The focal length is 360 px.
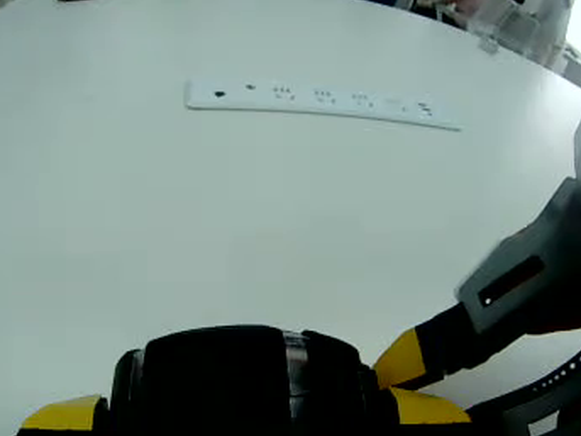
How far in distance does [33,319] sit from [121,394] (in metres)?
0.111

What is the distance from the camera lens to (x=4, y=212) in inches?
7.21

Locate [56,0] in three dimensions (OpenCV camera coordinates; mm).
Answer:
(-459, -444, 515)

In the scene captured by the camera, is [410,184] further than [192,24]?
No

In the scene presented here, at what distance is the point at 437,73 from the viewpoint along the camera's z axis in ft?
1.642

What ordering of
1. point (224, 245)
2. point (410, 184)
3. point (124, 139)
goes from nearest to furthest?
point (224, 245) → point (124, 139) → point (410, 184)

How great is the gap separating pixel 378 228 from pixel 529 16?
3.585 meters

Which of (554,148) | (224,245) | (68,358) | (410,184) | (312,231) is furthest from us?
(554,148)

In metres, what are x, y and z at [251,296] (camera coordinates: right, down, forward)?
(-0.020, 0.041, 0.186)

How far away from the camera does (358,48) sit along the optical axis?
1.615 ft

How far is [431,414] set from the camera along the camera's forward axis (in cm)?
7.9

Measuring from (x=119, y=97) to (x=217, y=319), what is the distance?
9.14 inches

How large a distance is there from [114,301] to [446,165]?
0.968 ft

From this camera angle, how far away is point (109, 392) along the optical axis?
0.135 m

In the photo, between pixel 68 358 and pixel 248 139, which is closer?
pixel 68 358

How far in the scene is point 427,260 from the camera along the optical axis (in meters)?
0.229

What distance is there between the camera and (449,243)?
245mm

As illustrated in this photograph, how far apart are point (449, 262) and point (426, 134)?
16.6 centimetres

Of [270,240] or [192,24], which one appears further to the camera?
[192,24]

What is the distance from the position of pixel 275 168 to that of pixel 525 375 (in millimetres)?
228

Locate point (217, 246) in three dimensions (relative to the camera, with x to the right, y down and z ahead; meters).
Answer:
(-0.042, 0.017, 0.203)

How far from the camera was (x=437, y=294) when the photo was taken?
21.2 centimetres

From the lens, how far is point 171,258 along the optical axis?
0.192 m
